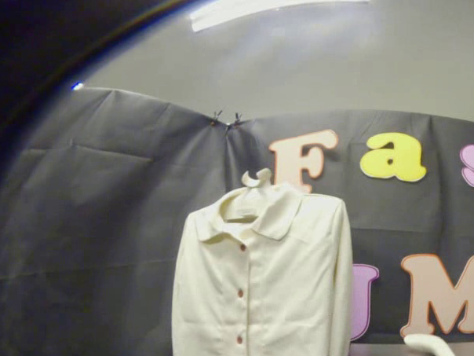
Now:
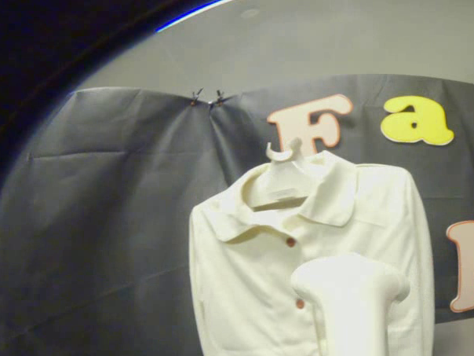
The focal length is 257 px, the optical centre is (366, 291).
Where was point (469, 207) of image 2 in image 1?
[430, 241]
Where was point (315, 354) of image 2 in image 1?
[243, 334]
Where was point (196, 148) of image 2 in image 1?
[208, 165]
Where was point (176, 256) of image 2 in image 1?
[174, 251]
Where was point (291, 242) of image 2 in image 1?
[243, 247]
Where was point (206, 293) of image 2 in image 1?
[182, 277]
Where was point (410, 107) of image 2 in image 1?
[390, 144]
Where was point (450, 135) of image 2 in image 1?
[422, 172]
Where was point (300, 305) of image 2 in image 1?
[241, 294]
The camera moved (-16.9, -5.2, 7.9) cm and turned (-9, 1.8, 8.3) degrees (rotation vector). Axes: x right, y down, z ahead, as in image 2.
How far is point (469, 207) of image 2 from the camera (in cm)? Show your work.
Same point in image 1: (430, 241)
Lens distortion: too large to triangulate
Estimated depth ≈ 70.7 cm
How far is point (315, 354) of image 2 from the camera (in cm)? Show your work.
Same point in image 1: (243, 334)
Lens distortion: too large to triangulate
Estimated depth ≈ 39.0 cm
